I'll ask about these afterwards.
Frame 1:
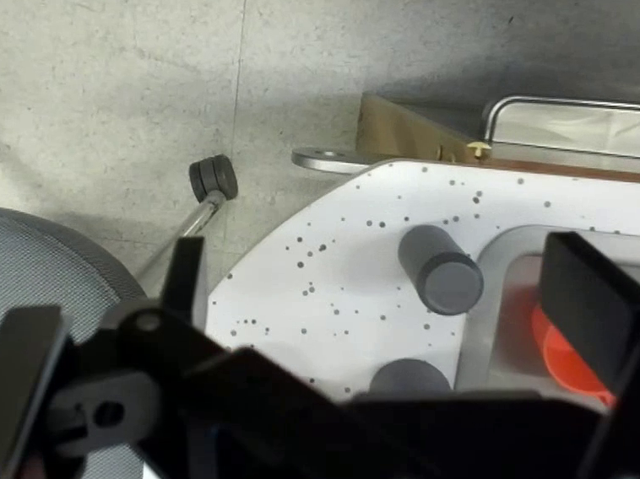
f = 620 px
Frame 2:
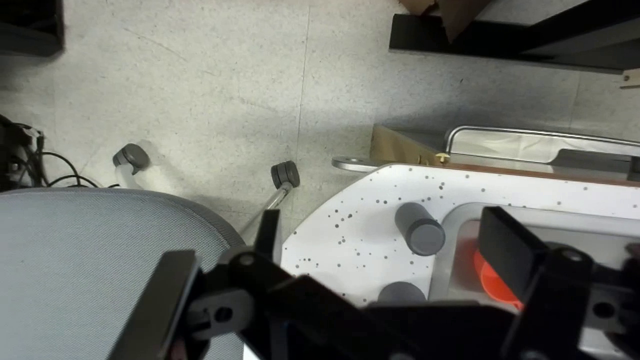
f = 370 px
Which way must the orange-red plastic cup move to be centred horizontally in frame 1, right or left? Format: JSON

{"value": "left"}

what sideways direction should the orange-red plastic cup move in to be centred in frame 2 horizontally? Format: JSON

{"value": "left"}

